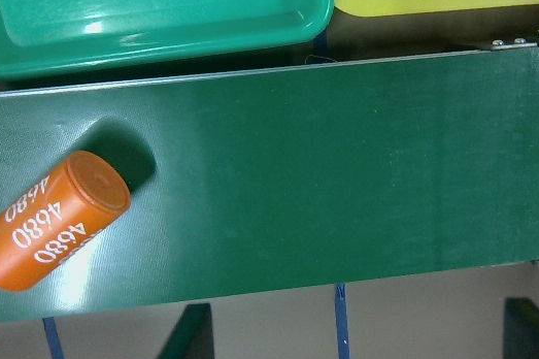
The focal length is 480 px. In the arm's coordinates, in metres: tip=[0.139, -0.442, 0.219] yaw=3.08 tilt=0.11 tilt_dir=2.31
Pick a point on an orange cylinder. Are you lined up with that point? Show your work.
Orange cylinder: pixel (82, 195)
Going straight down, the gripper lands at: (318, 182)
Offset right in the image ≈ -0.133 m
Offset up in the image ≈ 0.010 m, ignoring height (the point only appears below the landing spot because of the viewpoint)
Image right, in the arm's axes = (cos(yaw), sin(yaw)) = (cos(3.08), sin(3.08)) = (-0.998, 0.062)
Image up, in the arm's axes = (-sin(yaw), cos(yaw)) = (-0.062, -0.998)
Move = offset right × image right + offset up × image up = -0.133 × (-0.998, 0.062) + 0.010 × (-0.062, -0.998) = (0.132, -0.018) m
New position = tip + move = (0.139, -0.442) + (0.132, -0.018) = (0.271, -0.460) m
Distance to move = √(0.132² + (-0.018)²) = 0.133 m
Lined up (within 0.02 m)? 0.133 ≥ 0.02, so no
